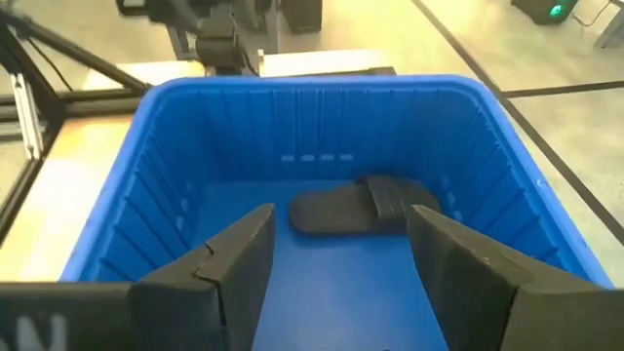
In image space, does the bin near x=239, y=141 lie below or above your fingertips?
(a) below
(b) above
b
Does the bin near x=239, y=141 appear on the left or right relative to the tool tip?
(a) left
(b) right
a
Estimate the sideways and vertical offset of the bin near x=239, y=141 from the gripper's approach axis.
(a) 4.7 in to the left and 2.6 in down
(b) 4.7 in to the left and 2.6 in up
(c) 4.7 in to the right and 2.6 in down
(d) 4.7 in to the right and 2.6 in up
a
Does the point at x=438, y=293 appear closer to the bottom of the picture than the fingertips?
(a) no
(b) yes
b
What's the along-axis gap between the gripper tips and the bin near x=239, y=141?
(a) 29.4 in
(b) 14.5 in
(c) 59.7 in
b
